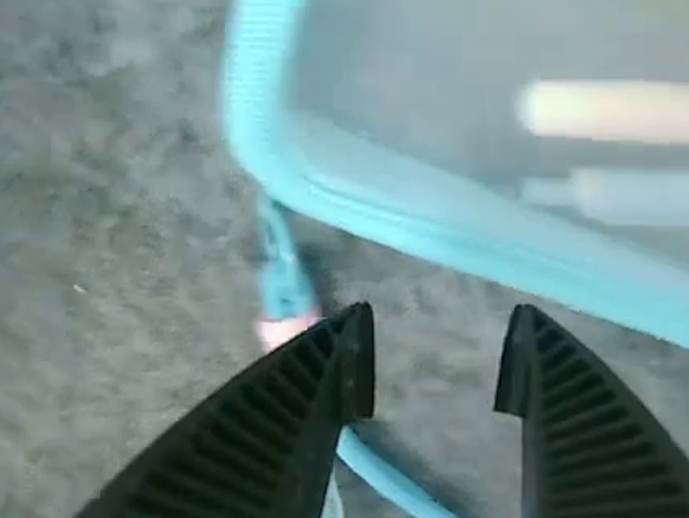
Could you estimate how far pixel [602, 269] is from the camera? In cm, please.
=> 16.6 centimetres
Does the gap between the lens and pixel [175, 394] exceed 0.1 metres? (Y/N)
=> Y
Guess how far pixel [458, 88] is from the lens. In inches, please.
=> 5.9 inches
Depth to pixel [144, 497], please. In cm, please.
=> 8.9 centimetres
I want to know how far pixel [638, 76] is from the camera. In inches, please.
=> 5.7 inches
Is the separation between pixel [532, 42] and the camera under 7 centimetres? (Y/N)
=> N
